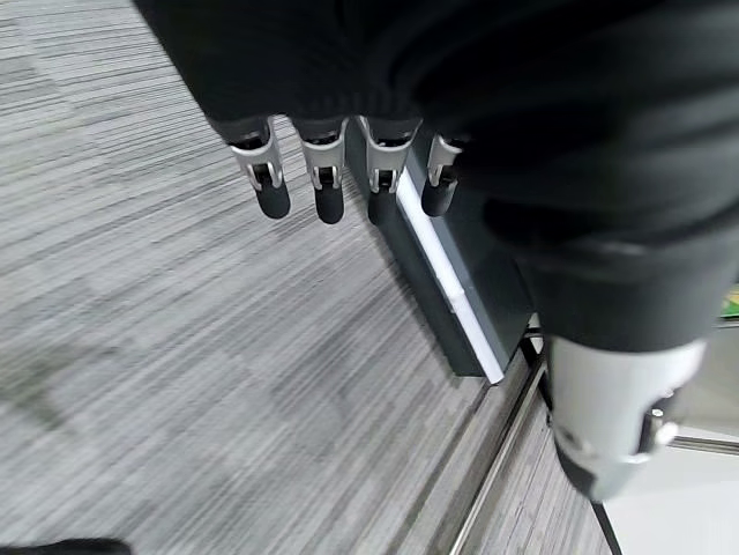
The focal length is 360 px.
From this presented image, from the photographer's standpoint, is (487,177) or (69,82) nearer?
(487,177)

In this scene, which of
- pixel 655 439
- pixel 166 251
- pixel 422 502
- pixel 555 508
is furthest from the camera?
pixel 555 508

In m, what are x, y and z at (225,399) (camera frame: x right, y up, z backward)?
(-0.262, -0.174, -0.626)

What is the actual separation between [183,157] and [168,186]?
0.063 metres

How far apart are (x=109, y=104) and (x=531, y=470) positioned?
1.447m

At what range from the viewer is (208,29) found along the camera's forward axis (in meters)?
0.064

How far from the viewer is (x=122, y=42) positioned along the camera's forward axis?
594 millimetres

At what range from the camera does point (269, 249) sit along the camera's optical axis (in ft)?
2.358

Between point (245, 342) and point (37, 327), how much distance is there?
0.920ft

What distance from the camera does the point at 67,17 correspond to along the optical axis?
0.545 metres

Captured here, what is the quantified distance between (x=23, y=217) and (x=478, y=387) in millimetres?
1073

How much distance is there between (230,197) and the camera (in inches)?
26.78

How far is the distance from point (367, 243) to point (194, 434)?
1.773 feet

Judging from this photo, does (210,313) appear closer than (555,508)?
Yes

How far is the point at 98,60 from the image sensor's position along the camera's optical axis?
56.8 cm

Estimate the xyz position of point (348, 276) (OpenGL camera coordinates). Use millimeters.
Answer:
(-69, 51, -839)

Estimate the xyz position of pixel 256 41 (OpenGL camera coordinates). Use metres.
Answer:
(-0.022, 0.046, -0.065)

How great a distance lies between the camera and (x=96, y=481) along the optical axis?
50.1cm

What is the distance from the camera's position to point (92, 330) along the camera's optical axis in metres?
0.523

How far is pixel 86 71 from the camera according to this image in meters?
0.556

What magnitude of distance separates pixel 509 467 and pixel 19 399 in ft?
3.871

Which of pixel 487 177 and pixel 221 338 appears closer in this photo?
pixel 487 177

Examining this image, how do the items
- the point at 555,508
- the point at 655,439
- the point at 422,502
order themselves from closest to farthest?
1. the point at 655,439
2. the point at 422,502
3. the point at 555,508
